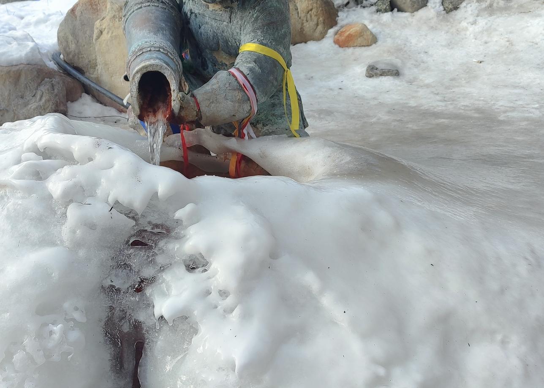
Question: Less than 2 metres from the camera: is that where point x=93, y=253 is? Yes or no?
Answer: yes

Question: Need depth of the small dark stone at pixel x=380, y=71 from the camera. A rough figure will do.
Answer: The small dark stone at pixel x=380, y=71 sits about 2.60 metres away.

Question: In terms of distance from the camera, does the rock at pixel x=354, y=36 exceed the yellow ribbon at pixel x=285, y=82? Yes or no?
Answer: yes

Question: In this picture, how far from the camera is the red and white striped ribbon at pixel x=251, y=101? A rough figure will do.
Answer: I'd say 1.25 metres.

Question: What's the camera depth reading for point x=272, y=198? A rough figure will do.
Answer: That's 1.01 metres.

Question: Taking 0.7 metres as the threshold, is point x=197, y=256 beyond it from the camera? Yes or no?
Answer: yes

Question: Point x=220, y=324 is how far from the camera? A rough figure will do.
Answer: Maybe 0.93 metres.

